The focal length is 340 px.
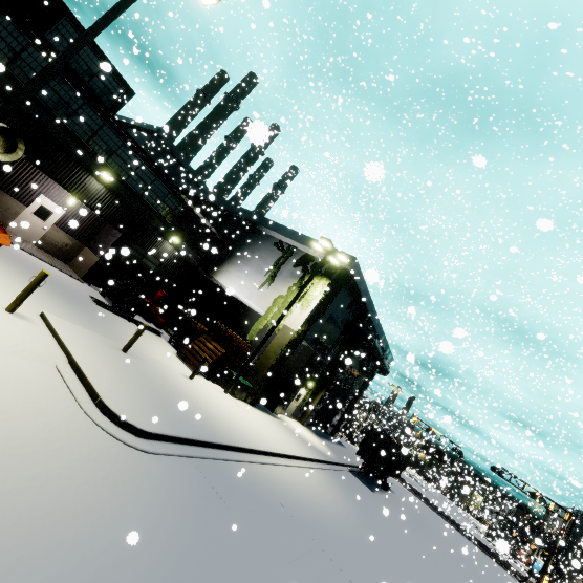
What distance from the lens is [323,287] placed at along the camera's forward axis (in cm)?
2073

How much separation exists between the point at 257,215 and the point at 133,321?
11.7 m

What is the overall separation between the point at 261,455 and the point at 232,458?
2.76 metres

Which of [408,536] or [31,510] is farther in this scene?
[408,536]

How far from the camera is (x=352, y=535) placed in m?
12.5

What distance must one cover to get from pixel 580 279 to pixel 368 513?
59.8 feet

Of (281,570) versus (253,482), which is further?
(253,482)

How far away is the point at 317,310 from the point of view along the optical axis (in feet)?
68.3

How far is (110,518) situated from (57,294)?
35.9ft

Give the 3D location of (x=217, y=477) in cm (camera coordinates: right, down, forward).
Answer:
(-194, 481, 895)

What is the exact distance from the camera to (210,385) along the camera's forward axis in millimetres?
16970

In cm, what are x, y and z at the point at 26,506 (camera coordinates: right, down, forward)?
(-335, 271, 432)

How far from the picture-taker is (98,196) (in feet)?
57.5

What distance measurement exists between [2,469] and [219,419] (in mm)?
8571

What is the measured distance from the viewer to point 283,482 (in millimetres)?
12348

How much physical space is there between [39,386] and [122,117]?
46268 mm

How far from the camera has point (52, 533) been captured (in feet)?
14.0

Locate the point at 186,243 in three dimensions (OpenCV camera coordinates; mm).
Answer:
(-7343, -3366, 22992)

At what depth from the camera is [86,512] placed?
492cm

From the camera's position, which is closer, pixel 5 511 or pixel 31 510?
pixel 5 511

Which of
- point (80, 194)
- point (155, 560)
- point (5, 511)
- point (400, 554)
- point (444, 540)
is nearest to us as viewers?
point (5, 511)

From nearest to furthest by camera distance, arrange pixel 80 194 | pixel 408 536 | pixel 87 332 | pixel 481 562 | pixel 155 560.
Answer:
pixel 155 560, pixel 87 332, pixel 80 194, pixel 408 536, pixel 481 562

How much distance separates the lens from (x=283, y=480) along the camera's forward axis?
41.2ft
